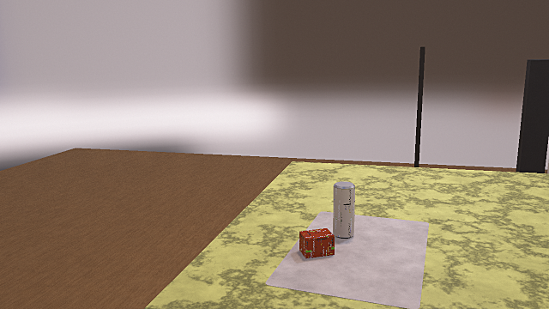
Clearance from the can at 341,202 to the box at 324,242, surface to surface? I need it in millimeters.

58

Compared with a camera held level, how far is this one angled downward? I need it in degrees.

13

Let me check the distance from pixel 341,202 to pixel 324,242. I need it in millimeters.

124

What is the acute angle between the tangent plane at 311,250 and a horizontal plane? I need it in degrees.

90

